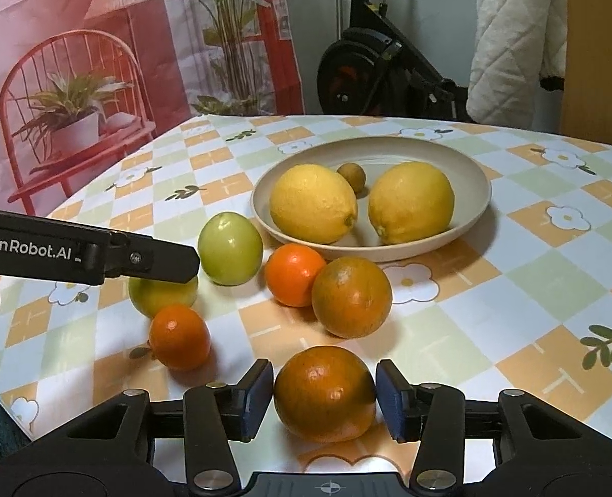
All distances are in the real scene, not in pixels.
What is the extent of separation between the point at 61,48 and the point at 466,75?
133.3 centimetres

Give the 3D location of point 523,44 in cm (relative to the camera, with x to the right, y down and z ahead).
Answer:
(44.0, -43.8, 60.7)

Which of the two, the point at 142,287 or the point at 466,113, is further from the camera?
the point at 466,113

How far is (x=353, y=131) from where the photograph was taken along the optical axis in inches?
19.19

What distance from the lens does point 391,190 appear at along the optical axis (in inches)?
9.27

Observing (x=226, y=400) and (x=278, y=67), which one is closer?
(x=226, y=400)

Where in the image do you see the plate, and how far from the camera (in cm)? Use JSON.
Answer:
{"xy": [475, 180], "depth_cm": 29.3}

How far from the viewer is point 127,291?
0.929 feet

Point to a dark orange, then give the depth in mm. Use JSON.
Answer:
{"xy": [324, 393], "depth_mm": 122}

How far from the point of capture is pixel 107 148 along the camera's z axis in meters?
0.928

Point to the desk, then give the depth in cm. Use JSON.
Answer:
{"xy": [572, 281], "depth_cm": 20.9}

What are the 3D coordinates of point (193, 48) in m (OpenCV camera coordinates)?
(-0.327, -0.579, 0.951)

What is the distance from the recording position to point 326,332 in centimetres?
21.7

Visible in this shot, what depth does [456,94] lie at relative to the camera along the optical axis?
0.956 m

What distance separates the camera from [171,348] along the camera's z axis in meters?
0.193

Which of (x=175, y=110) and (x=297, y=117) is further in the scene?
(x=175, y=110)

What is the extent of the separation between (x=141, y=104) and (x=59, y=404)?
0.943 m

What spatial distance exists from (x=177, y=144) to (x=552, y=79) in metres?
0.785

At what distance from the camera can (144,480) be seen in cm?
5.1

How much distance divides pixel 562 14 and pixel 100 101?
112.2cm
